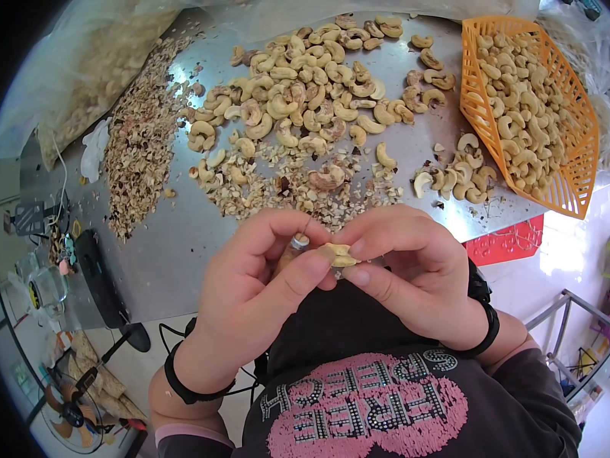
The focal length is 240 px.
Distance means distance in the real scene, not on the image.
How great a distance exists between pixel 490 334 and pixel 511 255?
40.7cm

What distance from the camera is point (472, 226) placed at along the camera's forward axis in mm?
202

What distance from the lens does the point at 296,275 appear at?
123mm

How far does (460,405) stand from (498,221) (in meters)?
0.198

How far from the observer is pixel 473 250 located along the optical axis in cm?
41.2

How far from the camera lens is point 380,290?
0.128 meters

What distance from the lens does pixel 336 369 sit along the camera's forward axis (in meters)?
0.201

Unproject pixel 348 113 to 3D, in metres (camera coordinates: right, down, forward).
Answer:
(0.036, -0.103, 0.188)

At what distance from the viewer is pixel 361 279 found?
12.9 centimetres

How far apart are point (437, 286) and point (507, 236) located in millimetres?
467

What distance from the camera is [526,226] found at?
37.7 centimetres

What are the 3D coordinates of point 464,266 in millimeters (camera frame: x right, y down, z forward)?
(96, 22, 117)

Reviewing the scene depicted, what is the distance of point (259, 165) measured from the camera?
0.711 ft

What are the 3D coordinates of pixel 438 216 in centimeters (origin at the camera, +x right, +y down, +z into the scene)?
(13.1, -1.4, 20.5)

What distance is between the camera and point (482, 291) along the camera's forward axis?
0.186 m

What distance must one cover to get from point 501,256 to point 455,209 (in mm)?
380

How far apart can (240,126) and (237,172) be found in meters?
0.047

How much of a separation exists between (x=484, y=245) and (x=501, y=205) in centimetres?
28.4
